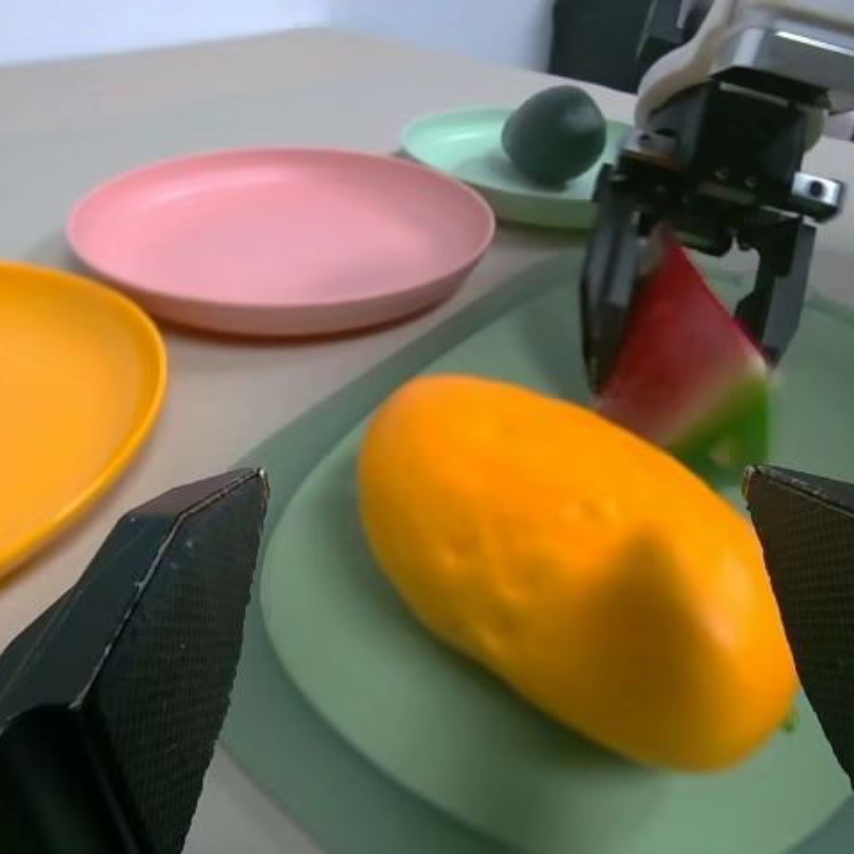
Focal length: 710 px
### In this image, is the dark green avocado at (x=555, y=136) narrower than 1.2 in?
nope

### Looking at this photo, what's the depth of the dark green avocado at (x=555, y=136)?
roughly 38.7 cm

